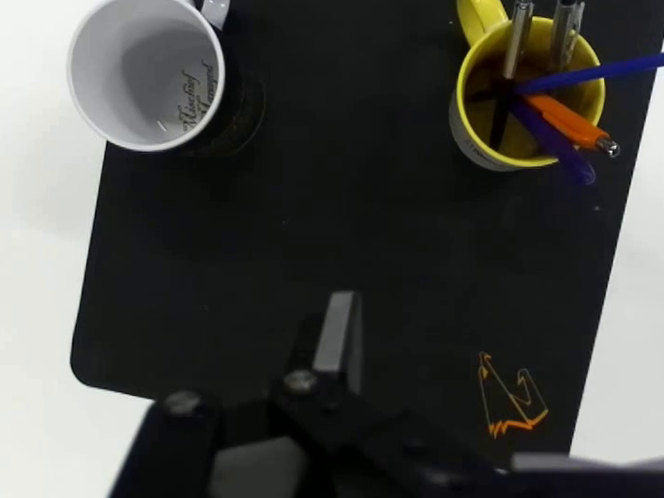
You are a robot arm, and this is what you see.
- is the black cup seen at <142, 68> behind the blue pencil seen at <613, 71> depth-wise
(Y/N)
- Y
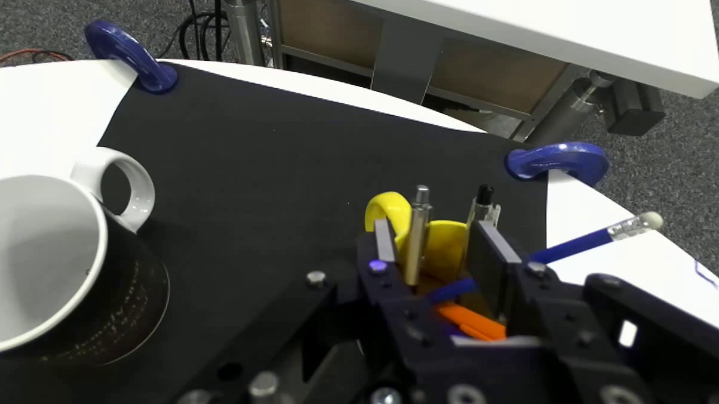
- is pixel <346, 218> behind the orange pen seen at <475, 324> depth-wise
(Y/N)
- Y
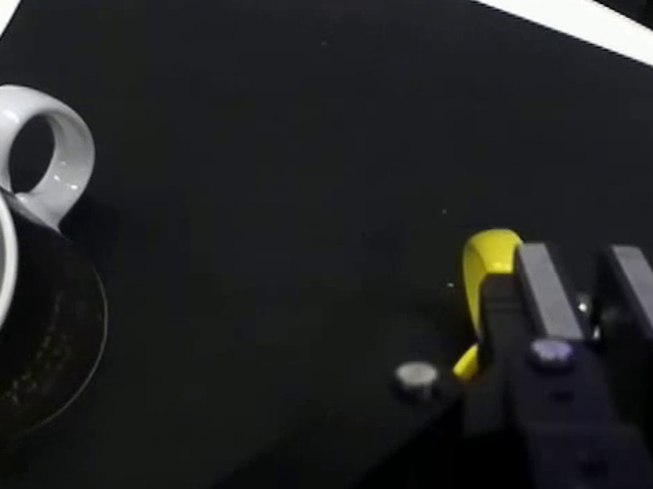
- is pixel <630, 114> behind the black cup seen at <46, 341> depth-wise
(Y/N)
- Y
